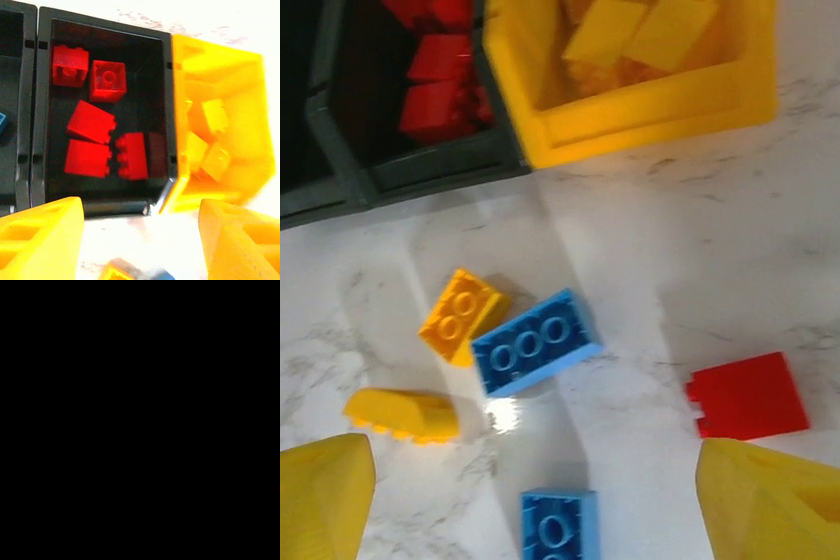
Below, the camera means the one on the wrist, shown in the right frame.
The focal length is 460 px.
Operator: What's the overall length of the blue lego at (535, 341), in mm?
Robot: 66
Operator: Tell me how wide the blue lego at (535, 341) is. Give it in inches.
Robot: 1.4
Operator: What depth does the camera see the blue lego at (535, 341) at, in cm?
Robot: 23.7
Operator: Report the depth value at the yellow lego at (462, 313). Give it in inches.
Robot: 10.2
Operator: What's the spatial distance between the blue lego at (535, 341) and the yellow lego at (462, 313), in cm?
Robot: 4.9
